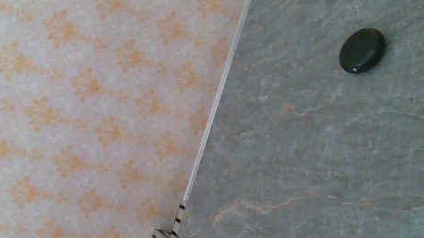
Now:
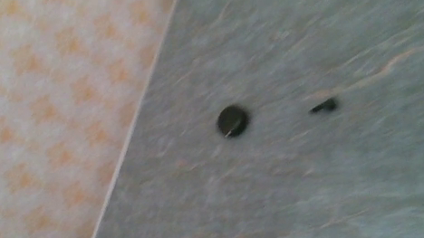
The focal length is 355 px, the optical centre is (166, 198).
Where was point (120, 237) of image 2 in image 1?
[217, 193]
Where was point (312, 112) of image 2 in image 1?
out of view
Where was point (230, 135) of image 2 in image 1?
[358, 69]
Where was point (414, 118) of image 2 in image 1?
out of view
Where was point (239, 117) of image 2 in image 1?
[374, 43]
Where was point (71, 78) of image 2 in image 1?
[157, 15]
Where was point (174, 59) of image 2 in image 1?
out of view
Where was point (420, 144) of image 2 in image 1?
out of view
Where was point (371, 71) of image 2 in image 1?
out of view
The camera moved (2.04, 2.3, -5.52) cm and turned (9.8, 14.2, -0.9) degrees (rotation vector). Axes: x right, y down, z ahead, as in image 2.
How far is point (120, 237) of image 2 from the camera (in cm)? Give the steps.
In image 1: (217, 193)
Lens distortion: small
Without the rotation = (217, 193) rotated by (-9.8, -14.2, 0.9) degrees = (128, 254)
Parallax in y = 254 − 237 = 17 px
Pixels from centre = 254 − 198 = 56 px
Depth = (focal length × move down − pixels from centre × move ahead) ÷ parallax = (355 × 2.3 − 56 × (-5.52)) ÷ 17 = (816.5 − (-309.12)) ÷ 17 = 1125.62 ÷ 17 = 66.2 cm
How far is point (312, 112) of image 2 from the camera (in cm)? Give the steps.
In image 1: out of view, so can't triangulate
Depth by eye ≈ 44.2 cm
